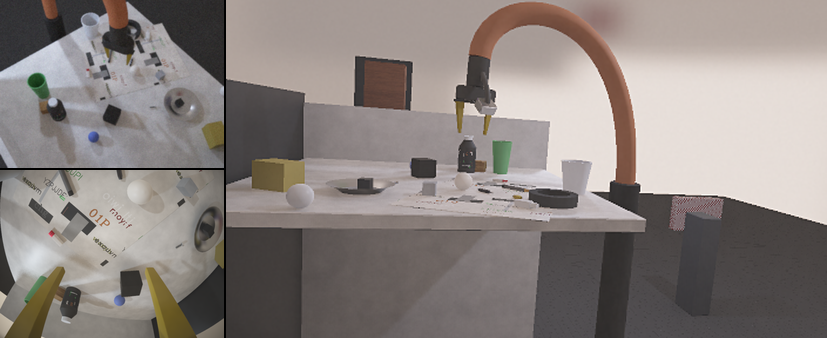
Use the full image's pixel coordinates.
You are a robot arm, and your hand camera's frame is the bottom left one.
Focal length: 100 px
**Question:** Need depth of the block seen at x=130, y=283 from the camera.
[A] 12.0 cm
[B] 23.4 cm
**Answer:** [B] 23.4 cm

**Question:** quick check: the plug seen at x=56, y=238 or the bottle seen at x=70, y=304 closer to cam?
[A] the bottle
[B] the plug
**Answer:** [B] the plug

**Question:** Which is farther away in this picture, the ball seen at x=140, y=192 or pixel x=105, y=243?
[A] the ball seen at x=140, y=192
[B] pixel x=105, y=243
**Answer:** [B] pixel x=105, y=243

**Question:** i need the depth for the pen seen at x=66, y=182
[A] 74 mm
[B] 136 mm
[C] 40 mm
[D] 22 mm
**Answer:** [B] 136 mm

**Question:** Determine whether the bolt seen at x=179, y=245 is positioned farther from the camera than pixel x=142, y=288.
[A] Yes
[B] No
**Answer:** [B] No

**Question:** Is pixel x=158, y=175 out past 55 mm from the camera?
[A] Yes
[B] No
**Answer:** [A] Yes

